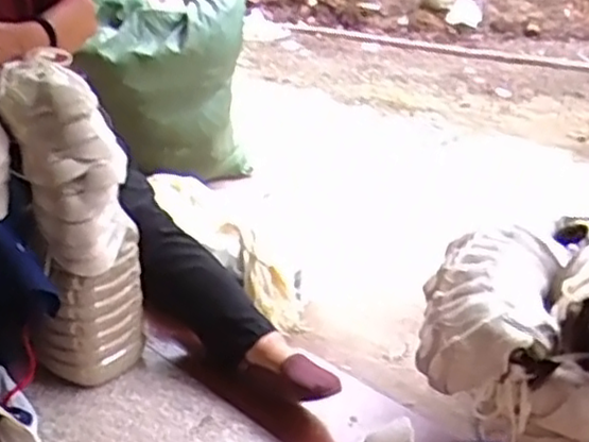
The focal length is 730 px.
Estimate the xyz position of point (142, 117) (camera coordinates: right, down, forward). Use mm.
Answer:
(-460, -314, 2198)

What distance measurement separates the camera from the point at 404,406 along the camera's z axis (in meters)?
1.334

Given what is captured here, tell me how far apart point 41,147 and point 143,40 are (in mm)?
1061

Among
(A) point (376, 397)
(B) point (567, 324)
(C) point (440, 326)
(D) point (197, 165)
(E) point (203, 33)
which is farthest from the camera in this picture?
(D) point (197, 165)

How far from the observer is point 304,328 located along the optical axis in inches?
61.86

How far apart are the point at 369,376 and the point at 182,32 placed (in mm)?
1150

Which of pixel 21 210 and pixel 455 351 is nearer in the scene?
pixel 455 351

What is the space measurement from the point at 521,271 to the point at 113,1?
1.687 meters

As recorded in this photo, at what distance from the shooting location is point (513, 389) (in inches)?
43.29

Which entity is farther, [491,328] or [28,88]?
[28,88]

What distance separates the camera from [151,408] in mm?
1284

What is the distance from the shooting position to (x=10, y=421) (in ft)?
3.540

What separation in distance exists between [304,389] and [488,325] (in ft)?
1.170

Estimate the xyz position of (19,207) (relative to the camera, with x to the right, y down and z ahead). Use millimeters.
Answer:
(-545, -26, 1428)

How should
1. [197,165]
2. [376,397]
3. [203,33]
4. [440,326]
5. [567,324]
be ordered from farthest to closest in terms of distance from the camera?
[197,165]
[203,33]
[376,397]
[440,326]
[567,324]

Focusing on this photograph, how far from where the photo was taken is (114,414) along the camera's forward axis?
127.9 centimetres

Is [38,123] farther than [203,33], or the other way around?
[203,33]

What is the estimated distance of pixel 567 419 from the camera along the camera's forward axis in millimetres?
1056

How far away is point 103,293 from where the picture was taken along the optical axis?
1291 mm

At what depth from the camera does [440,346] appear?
112.9 centimetres

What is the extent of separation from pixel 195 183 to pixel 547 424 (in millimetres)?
967

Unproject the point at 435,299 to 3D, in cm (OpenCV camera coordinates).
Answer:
(23.5, 13.0, 123.3)

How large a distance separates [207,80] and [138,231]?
93.7 cm
